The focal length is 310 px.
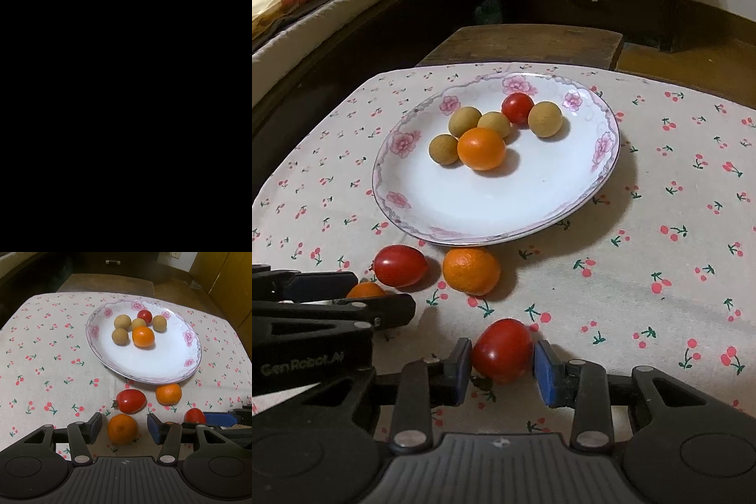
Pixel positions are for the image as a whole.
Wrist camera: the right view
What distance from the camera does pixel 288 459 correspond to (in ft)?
0.13

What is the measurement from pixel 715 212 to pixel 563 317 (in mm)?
135

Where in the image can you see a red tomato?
(503,350)

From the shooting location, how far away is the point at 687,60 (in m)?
0.70

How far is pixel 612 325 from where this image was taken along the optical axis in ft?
0.55

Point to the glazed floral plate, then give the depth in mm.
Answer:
(414,219), 205 mm

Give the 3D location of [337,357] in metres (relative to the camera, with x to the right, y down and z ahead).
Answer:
(-0.063, 0.039, 0.101)

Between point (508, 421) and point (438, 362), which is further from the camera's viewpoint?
point (508, 421)

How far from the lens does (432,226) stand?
0.667 ft

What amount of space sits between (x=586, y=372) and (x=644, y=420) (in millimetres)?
26

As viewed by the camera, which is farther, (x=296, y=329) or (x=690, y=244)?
(x=690, y=244)

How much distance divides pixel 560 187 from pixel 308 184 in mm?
270

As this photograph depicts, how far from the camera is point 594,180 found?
0.593 ft

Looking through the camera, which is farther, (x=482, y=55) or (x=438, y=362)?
(x=482, y=55)

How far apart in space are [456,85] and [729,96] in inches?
31.60

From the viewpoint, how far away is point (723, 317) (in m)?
0.15

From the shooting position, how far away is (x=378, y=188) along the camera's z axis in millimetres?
214

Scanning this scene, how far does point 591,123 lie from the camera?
0.22 meters

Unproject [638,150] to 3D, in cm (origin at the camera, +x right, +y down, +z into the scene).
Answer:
(10.8, -8.3, 22.3)
